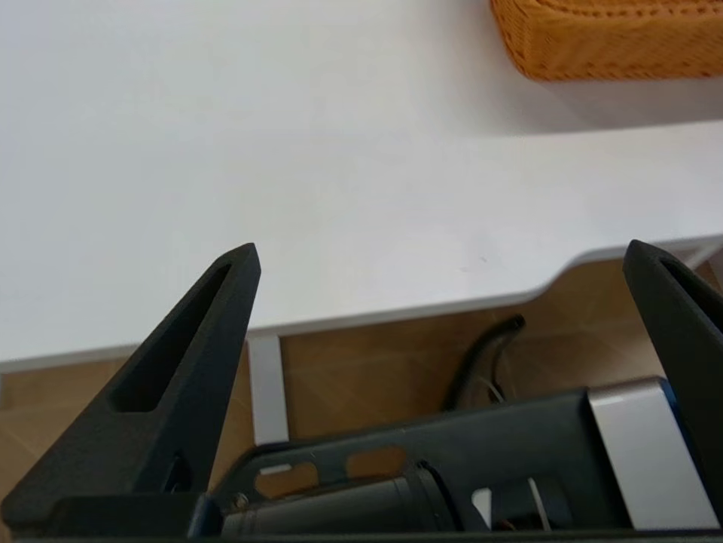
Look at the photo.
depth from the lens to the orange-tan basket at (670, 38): 352 millimetres
